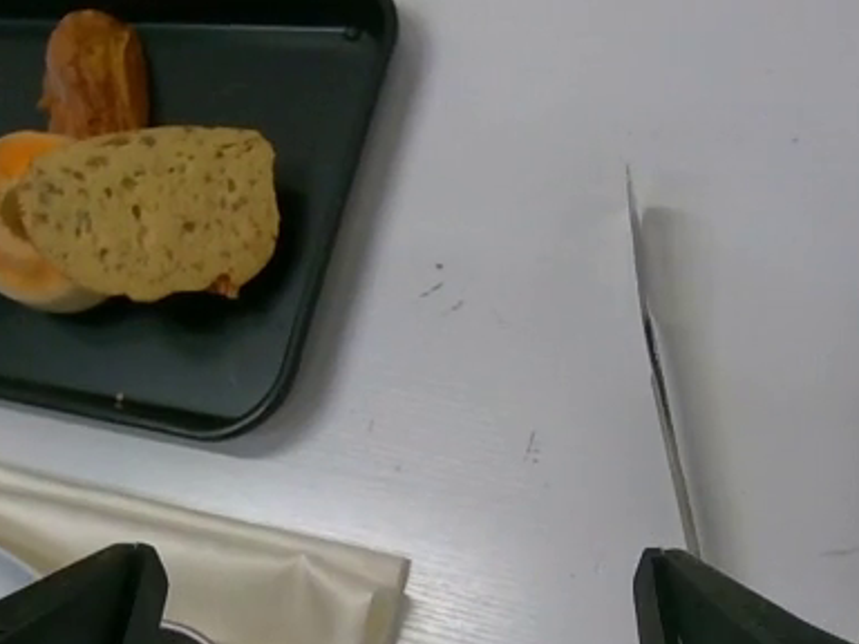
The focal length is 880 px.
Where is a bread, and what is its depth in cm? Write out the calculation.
Location: (153, 213)
Opposite edges: (25, 221), (275, 207)
Size in the image = √((275 - 25)² + (221 - 207)²) = 250 px
Real size ≈ 10.7 cm
Depth = focal length × real size / size in the image = 880 × 10.7 / 250 = 37.7 cm
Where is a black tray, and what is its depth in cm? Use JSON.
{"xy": [271, 52], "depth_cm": 44.9}
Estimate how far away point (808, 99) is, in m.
0.362
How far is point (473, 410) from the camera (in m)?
0.368
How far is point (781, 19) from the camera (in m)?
0.375
